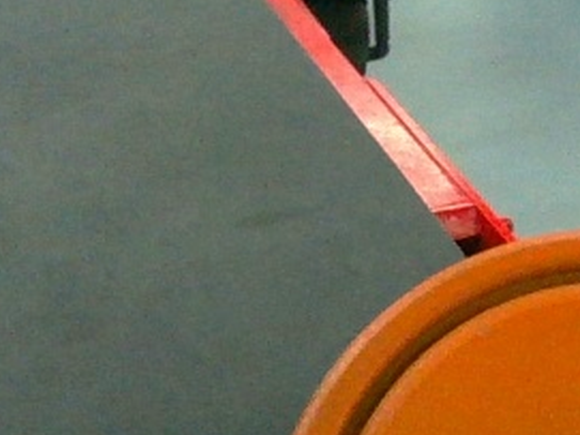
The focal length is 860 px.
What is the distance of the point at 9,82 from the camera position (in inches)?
31.73

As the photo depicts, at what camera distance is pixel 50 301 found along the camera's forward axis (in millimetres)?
515

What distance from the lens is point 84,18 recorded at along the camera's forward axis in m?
0.945

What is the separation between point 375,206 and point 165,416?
0.209 meters

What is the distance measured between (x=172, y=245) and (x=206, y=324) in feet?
0.281

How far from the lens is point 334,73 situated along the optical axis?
2.576 feet

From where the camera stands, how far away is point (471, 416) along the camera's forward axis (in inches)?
2.72

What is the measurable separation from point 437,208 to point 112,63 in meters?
0.394

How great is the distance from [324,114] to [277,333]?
274 millimetres

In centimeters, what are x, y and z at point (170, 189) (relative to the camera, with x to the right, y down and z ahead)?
(-7.9, -1.9, 61.4)

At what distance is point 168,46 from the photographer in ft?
2.828

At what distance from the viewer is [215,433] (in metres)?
0.421

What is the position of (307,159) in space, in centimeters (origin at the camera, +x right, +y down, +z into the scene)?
(1.4, -4.2, 63.6)

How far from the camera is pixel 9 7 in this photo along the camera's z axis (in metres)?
0.993

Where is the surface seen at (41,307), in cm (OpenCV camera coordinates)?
(-13.4, 5.0, 50.9)

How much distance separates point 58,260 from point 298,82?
294mm

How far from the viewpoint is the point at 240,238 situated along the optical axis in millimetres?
552
